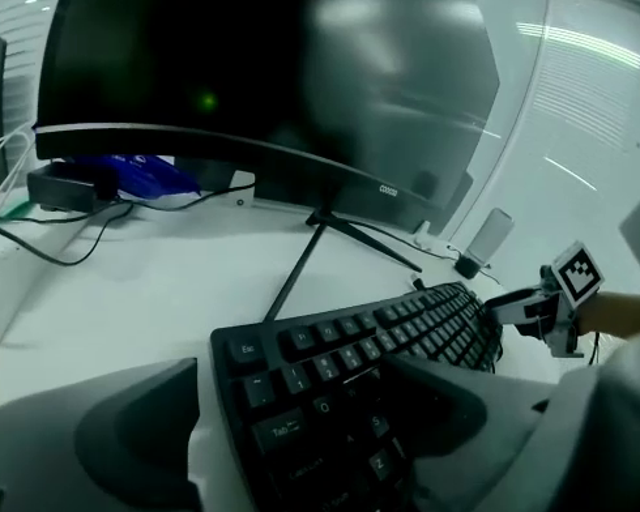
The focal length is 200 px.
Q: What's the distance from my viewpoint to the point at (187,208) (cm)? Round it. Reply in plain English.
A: Somewhere near 23 cm.
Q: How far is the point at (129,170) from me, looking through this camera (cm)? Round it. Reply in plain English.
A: Roughly 14 cm.
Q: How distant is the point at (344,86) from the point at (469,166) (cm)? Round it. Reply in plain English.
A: 67 cm or so.
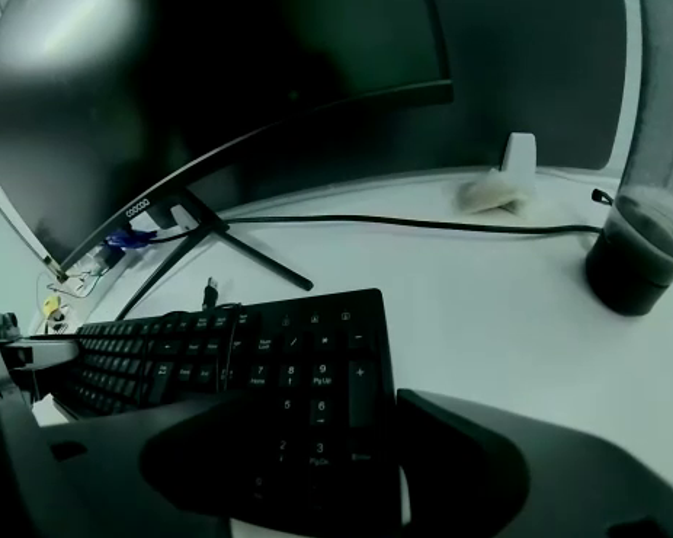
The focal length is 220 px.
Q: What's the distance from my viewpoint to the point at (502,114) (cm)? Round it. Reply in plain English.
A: Somewhere near 18 cm.
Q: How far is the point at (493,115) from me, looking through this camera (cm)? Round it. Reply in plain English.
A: Roughly 18 cm.
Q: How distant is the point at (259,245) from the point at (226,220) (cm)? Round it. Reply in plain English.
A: 12 cm or so.
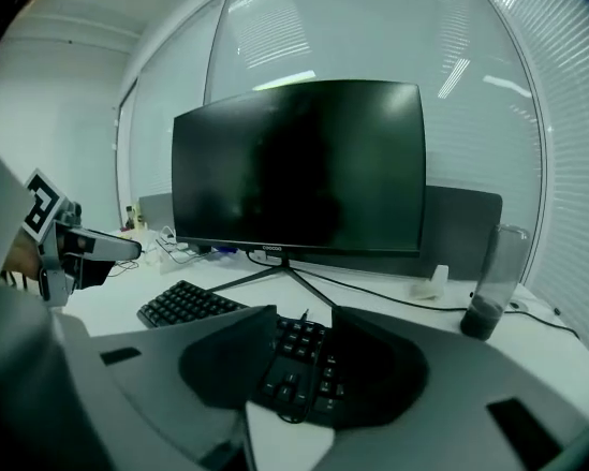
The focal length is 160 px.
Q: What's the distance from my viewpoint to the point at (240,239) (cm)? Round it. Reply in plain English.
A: Somewhere near 36 cm.
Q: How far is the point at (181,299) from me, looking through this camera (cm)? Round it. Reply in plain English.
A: Roughly 28 cm.
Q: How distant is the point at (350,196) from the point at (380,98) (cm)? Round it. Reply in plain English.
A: 21 cm or so.
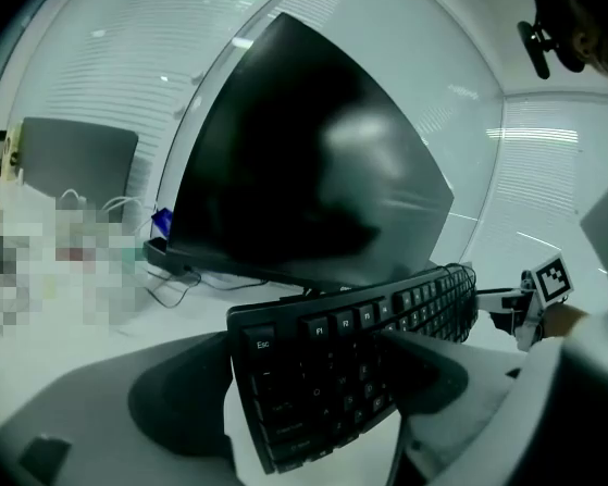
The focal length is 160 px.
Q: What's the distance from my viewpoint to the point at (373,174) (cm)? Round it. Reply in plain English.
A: Somewhere near 25 cm.
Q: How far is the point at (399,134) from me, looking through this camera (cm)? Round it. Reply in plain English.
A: Roughly 24 cm.
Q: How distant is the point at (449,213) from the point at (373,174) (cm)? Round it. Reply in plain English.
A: 59 cm or so.
